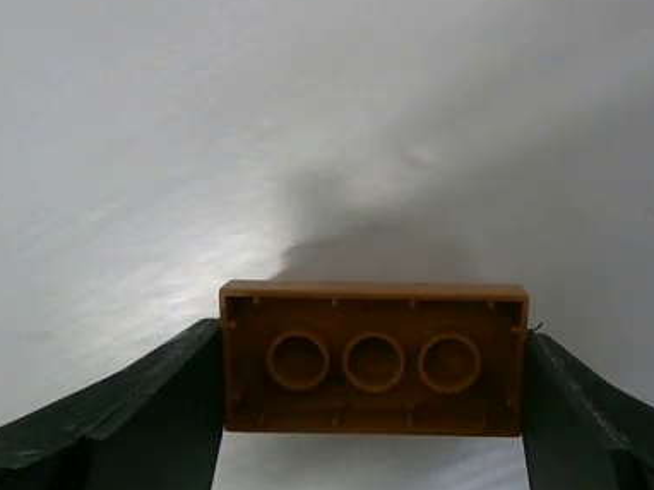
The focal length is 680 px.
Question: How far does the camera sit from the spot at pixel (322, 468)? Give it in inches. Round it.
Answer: 7 inches

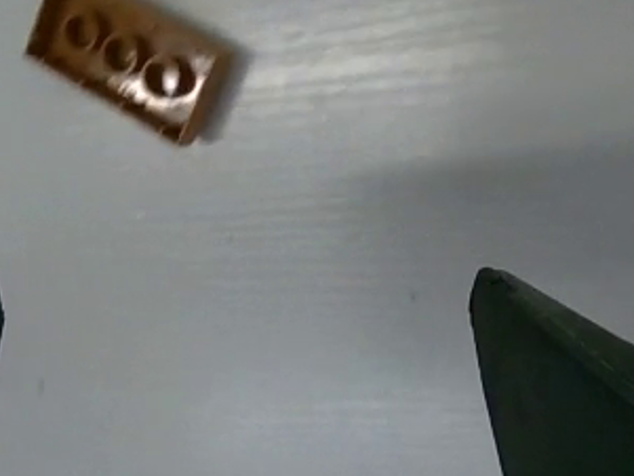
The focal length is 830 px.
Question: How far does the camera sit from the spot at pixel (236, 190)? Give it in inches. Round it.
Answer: 10 inches

